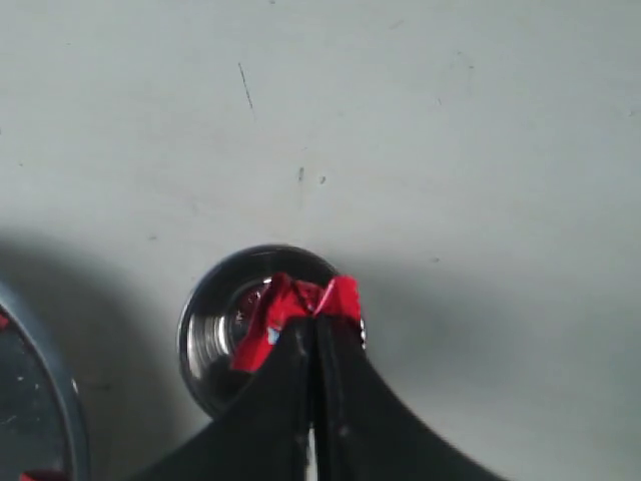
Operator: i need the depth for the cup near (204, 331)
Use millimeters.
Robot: 173 millimeters.
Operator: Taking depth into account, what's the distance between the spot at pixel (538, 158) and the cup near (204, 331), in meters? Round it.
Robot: 0.21 meters.
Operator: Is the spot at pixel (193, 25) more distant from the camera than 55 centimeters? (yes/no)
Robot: No.
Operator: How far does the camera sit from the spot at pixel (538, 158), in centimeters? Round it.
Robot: 28 centimeters.
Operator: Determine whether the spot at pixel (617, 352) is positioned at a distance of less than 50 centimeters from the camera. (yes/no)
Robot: Yes.
